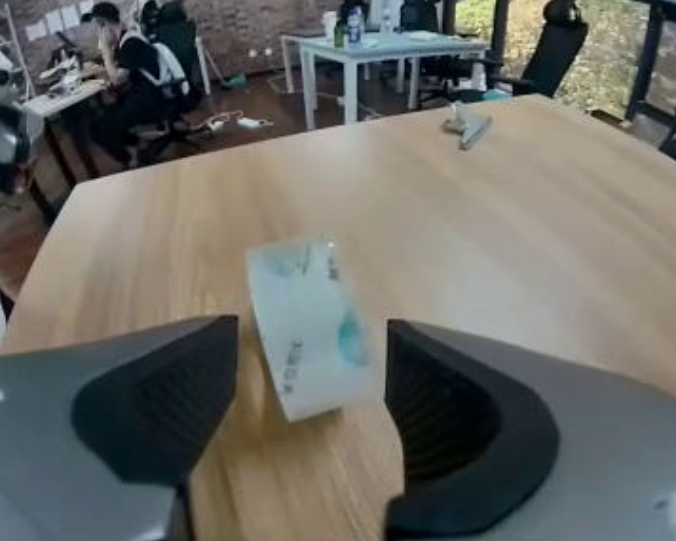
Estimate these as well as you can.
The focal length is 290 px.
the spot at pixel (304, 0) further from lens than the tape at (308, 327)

Yes.

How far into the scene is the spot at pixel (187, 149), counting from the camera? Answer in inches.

77 in.

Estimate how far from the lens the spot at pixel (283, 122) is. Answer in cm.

221 cm.

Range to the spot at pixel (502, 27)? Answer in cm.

205 cm.

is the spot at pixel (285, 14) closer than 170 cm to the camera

No.

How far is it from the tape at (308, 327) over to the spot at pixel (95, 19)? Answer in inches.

87 in.

